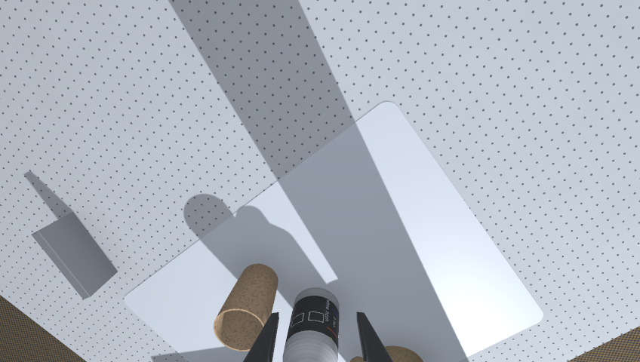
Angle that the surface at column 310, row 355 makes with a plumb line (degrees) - 32 degrees
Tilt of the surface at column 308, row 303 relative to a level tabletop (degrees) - 90 degrees
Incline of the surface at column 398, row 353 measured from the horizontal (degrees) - 86 degrees
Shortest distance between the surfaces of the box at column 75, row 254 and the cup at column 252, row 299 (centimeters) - 15.0 cm
